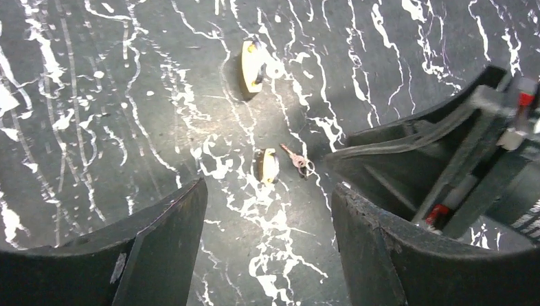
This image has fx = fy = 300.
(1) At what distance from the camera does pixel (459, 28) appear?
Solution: about 37.5 centimeters
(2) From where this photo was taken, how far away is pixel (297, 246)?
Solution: about 32.7 centimeters
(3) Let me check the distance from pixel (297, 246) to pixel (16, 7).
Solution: about 35.3 centimeters
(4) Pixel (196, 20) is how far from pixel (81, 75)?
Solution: about 12.1 centimeters
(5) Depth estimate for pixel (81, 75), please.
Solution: about 27.7 centimeters
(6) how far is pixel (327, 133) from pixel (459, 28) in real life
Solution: about 23.0 centimeters
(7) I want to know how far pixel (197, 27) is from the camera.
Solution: about 30.1 centimeters
